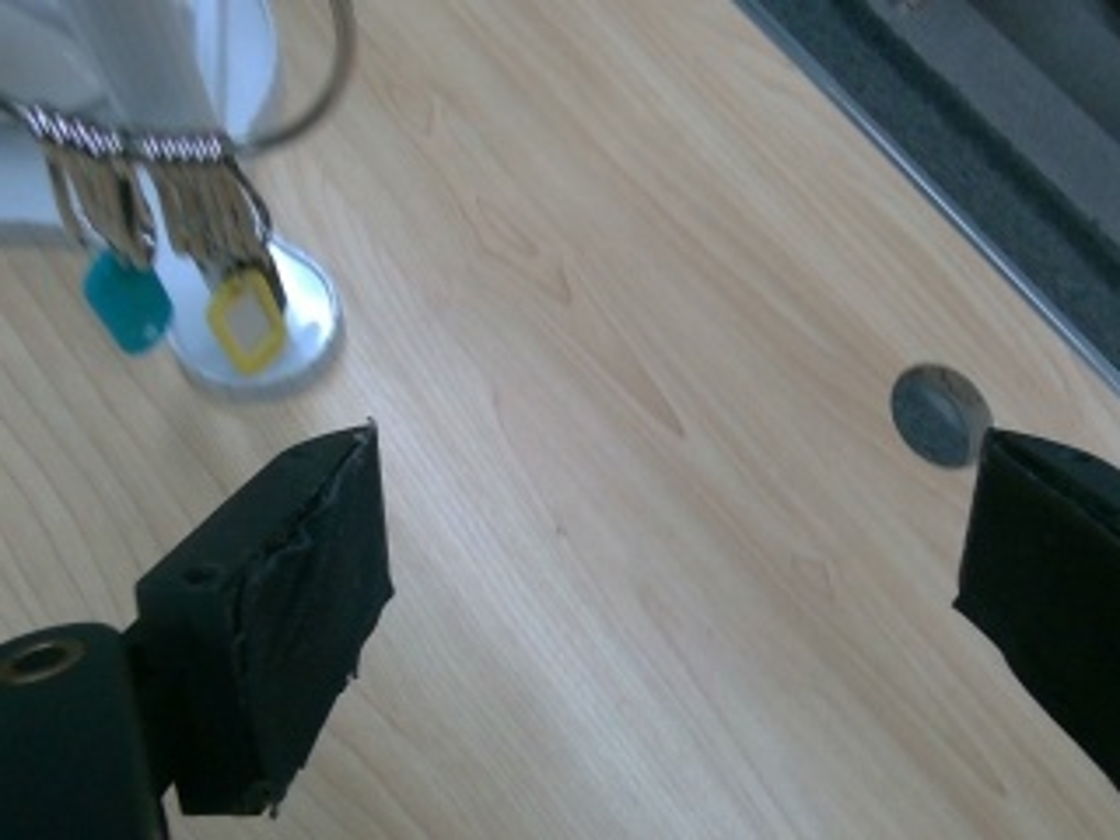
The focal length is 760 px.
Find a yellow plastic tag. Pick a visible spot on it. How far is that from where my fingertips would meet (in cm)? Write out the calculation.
Where the fingertips would meet: at (667, 463), depth ≈ 11.2 cm
Yellow plastic tag: at (246, 320), depth ≈ 25.2 cm
Ahead = object depth − fingertip depth = 25.2 − 11.2 = 14.0 cm
Right of the fingertips ≈ -12.9 cm
Down from the fingertips ≈ -3.9 cm
Straight-line distance = √(ahead² + right² + down²) = √(14.0² + (-12.9)² + (-3.9)²) = 19.4 cm
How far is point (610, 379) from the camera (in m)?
0.30
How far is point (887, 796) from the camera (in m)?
0.27
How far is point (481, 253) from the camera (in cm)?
31.1
